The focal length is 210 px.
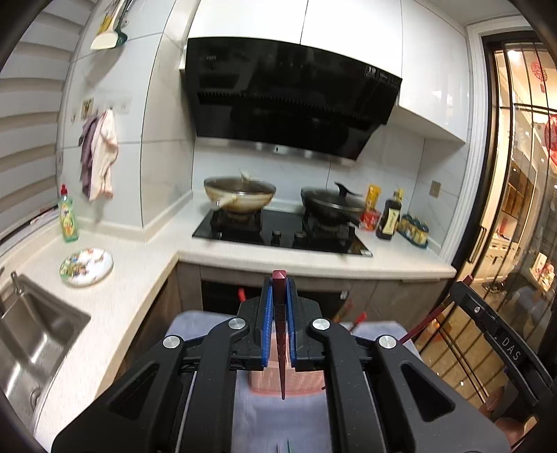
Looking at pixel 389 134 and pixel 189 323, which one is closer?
pixel 189 323

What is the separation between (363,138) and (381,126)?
0.919ft

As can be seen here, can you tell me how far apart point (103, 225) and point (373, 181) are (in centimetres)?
144.6

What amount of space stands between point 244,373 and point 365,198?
1199 millimetres

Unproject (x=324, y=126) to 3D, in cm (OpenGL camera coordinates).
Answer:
(22.8, 49.6, -97.2)

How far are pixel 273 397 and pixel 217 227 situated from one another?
0.70 meters

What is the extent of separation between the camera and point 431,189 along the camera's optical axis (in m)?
1.10

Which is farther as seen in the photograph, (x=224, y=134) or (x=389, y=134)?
(x=389, y=134)

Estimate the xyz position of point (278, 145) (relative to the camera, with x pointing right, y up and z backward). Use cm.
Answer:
(-0.3, 42.5, -107.2)

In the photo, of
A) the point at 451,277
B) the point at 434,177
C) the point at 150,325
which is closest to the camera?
the point at 150,325

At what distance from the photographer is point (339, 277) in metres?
0.78

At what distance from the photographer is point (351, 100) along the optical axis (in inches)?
29.18

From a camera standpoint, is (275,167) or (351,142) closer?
(351,142)

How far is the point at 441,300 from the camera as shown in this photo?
37.20 inches

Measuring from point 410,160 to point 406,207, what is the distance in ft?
1.08

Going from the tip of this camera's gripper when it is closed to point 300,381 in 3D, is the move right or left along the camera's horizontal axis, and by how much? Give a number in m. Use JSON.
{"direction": "right", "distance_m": 0.040}

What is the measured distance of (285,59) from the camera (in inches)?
24.80

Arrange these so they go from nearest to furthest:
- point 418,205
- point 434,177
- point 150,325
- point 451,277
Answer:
1. point 150,325
2. point 451,277
3. point 434,177
4. point 418,205

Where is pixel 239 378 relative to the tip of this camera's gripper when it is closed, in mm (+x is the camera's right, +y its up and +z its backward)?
(-85, -293, -240)

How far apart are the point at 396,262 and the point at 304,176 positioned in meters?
0.69

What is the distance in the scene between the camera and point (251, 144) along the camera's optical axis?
1.08 m

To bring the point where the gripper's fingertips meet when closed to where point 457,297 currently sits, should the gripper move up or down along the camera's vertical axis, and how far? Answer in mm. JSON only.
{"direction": "down", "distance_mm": 29}

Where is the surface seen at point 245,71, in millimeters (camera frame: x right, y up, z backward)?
(-131, 598, -669)

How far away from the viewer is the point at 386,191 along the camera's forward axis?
127.4 centimetres

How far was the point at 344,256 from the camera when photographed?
0.84m

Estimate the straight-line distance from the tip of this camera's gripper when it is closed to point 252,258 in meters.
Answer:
0.61

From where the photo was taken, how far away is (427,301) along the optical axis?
916mm
